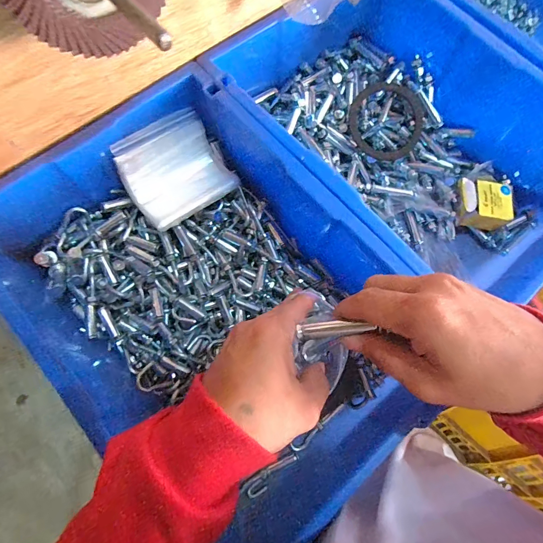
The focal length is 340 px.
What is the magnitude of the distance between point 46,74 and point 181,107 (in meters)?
0.132

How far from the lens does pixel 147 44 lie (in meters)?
0.332

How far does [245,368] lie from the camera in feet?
0.723

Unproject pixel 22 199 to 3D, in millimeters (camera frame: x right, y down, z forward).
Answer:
(-254, -74, 356)

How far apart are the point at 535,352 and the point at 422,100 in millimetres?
410

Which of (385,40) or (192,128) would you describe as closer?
(192,128)

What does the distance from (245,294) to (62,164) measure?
24.5 cm

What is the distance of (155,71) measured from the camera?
14.06 inches

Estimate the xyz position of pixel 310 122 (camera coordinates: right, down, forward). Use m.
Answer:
(0.053, -0.198, 0.455)

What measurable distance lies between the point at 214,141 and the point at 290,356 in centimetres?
30.4

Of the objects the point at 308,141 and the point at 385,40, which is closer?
the point at 308,141

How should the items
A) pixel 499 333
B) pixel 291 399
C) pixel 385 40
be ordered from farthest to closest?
pixel 385 40 → pixel 291 399 → pixel 499 333

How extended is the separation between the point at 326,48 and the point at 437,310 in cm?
45.8

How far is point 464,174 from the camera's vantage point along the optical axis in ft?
1.591

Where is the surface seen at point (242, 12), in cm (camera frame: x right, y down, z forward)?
(-3.1, -28.4, 37.7)

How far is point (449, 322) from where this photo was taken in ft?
0.609

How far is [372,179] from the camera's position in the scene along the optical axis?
1.599ft

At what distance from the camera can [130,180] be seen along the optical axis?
0.388m

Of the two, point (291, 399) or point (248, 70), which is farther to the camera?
point (248, 70)

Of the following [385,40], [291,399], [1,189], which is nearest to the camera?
[291,399]

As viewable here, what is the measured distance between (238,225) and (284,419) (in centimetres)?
28.1

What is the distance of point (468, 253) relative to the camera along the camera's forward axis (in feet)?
1.579

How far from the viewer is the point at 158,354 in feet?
1.278
